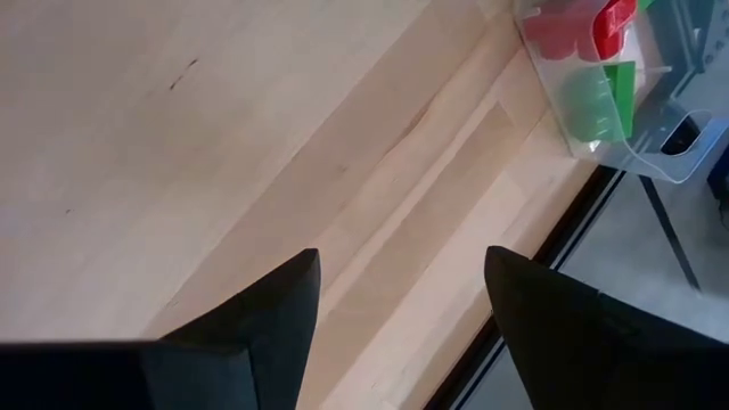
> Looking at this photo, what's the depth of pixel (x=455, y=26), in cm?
26.2 cm
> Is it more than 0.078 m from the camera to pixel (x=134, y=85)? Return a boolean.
true
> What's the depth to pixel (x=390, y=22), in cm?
23.9 cm
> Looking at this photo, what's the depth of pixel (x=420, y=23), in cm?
25.0 cm
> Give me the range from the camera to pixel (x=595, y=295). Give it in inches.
2.9 in
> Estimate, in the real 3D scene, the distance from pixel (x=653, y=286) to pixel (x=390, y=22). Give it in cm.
277.4 cm
